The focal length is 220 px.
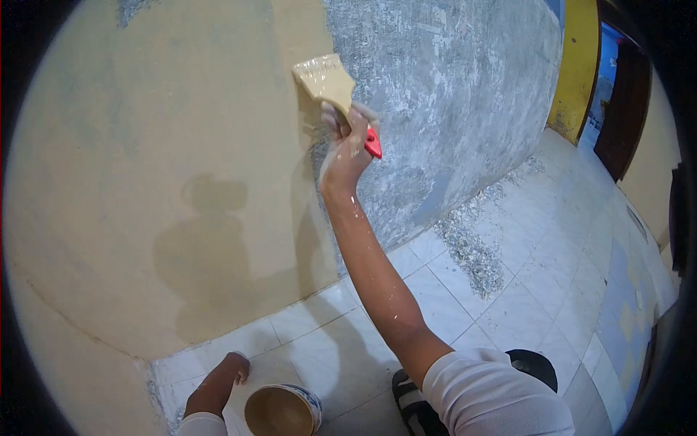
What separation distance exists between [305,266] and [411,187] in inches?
15.44

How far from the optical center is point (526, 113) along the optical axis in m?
0.806

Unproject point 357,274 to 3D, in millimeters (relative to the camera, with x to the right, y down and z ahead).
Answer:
(18, 81, 324)

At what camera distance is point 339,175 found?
283mm

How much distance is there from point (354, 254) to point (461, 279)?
632 millimetres

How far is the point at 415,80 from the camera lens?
40.1 cm

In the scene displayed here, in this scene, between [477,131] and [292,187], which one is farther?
[477,131]

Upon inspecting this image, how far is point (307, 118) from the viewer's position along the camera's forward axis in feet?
1.150

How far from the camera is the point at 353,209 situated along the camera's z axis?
30.1cm

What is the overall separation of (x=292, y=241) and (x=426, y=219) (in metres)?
0.556

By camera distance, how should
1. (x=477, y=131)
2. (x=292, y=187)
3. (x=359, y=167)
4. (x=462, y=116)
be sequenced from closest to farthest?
(x=359, y=167)
(x=292, y=187)
(x=462, y=116)
(x=477, y=131)

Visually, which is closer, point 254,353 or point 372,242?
point 372,242

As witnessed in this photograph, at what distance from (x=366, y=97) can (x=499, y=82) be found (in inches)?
23.03

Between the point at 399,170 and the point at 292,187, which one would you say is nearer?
the point at 292,187

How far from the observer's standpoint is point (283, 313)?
714 mm

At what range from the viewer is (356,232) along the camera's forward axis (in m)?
0.308

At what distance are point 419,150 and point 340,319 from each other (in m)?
0.576

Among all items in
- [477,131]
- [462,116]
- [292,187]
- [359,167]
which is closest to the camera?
[359,167]

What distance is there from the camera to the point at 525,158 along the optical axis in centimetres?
123.3

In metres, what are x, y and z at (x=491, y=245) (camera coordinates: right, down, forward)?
(0.638, 0.113, 0.825)

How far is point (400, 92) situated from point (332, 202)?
29.5 centimetres

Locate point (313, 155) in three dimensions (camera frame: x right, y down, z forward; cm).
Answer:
(-6.2, -12.3, 41.0)

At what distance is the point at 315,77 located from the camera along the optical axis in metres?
0.287
